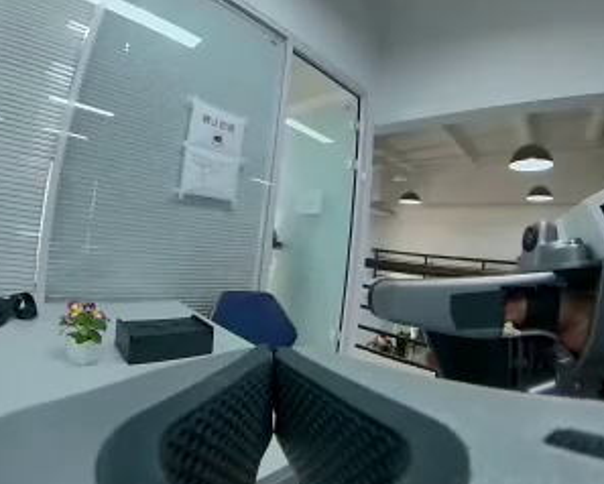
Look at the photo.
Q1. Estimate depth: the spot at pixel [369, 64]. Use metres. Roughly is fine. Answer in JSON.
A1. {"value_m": 2.38}

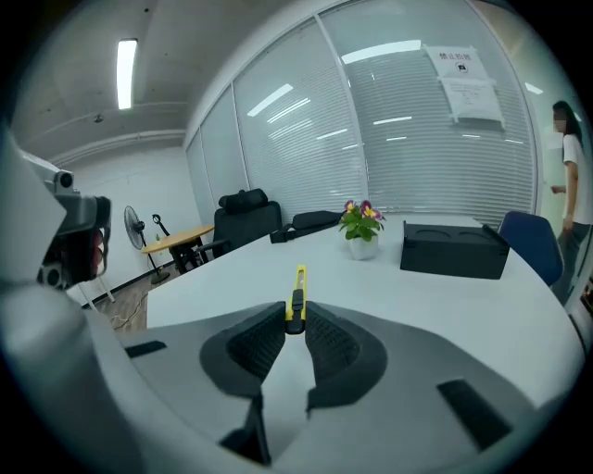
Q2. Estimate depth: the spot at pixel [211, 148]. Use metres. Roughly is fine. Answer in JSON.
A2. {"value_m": 1.58}

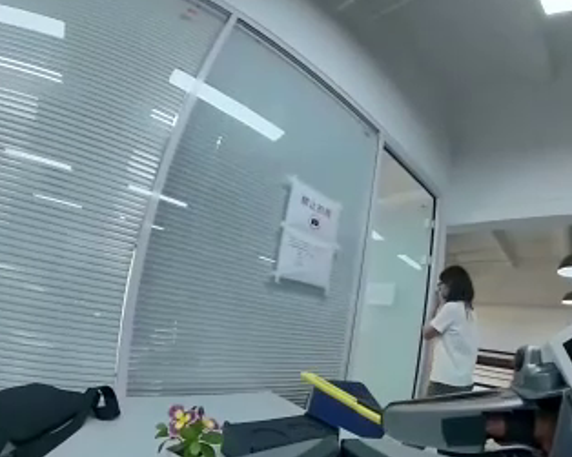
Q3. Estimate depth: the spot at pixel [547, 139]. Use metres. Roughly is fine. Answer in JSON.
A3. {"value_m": 1.75}

